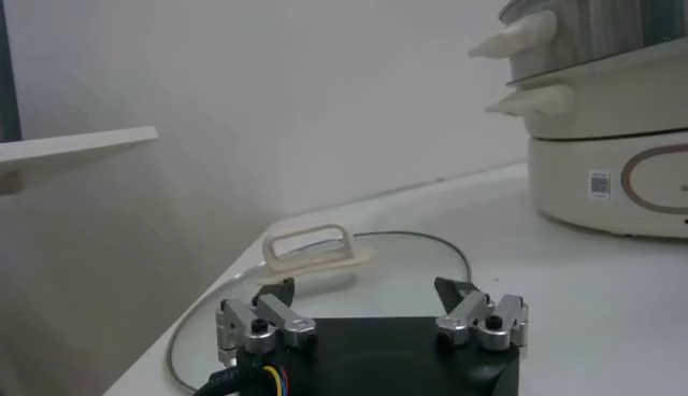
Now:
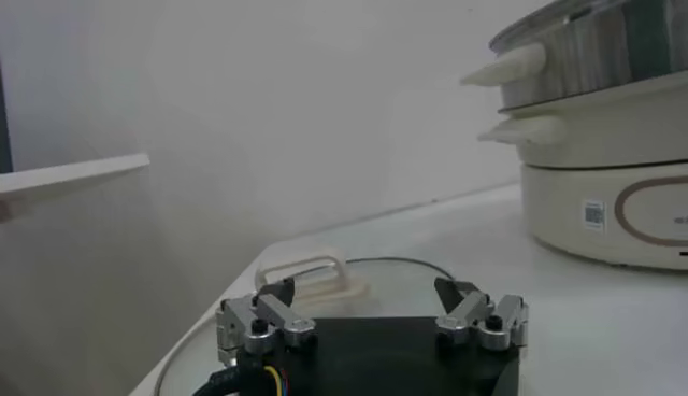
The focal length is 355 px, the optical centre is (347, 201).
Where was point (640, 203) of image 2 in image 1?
[647, 172]
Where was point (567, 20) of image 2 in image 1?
out of view
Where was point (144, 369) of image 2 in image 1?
[152, 343]
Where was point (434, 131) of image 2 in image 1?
[441, 109]
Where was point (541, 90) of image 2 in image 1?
[551, 60]
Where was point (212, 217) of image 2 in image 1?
[217, 194]
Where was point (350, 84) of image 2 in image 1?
[357, 60]
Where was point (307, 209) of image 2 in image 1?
[312, 186]
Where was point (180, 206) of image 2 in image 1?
[185, 182]
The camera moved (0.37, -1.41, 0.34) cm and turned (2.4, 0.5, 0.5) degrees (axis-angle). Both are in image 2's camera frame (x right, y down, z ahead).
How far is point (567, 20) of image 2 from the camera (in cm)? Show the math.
Same point in image 1: out of view, so can't triangulate
Depth ≈ 25.8 cm
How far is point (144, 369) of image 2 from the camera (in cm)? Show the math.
Same point in image 1: (152, 343)
Lens distortion: small
With the camera's turn undone = (152, 343) rotated by (-2.4, -0.5, -0.5) degrees = (146, 363)
Shift in y = 363 - 369 = -6 px, too small to triangulate
Depth ≈ 82.8 cm
